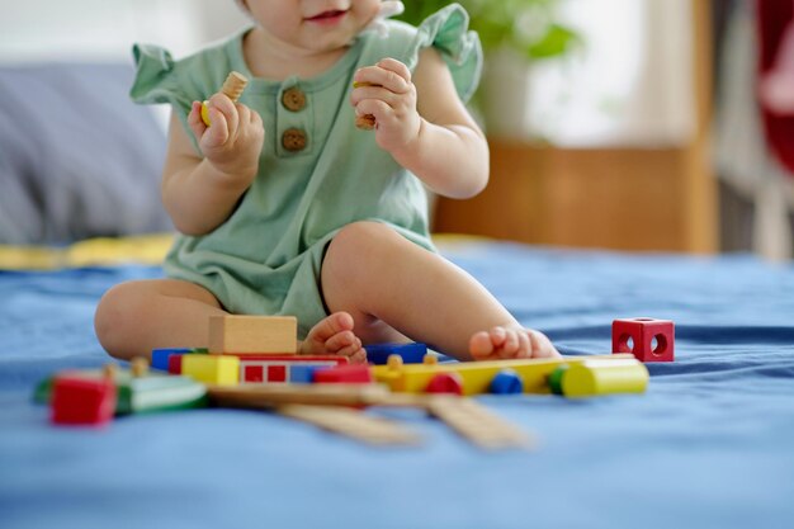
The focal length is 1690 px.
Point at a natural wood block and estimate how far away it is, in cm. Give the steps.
Location: (254, 334)
Edges: (209, 334), (297, 335)
Apparent size = √((297 - 209)² + (335 - 334)²) = 88 px
Real size ≈ 6.5 cm
Distance = focal length · real size / apparent size = 1690 · 6.5 / 88 = 124.8 cm
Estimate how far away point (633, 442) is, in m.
1.059
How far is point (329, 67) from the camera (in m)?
1.634
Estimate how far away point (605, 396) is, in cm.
121.6
